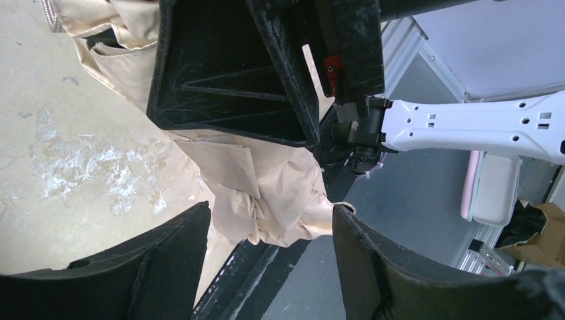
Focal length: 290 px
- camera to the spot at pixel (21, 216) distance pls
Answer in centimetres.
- The spot at pixel (21, 216) sits about 37 centimetres away.
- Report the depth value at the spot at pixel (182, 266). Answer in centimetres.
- It's roughly 11 centimetres from the lens.
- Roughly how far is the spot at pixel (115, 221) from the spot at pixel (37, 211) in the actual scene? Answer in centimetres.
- Roughly 9 centimetres in a straight line.
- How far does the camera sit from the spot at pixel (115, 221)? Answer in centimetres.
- Approximately 41 centimetres.
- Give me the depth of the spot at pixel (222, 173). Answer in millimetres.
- Depth: 152 millimetres.
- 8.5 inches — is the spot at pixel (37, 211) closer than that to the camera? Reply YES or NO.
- NO
